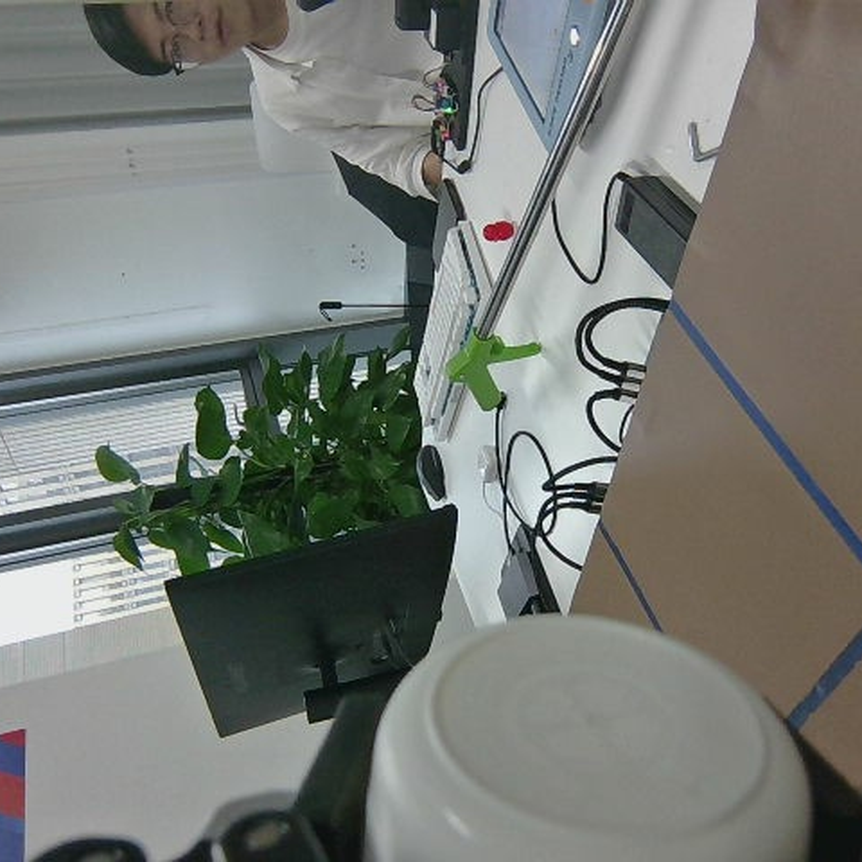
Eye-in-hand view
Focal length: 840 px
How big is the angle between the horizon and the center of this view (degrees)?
about 14°

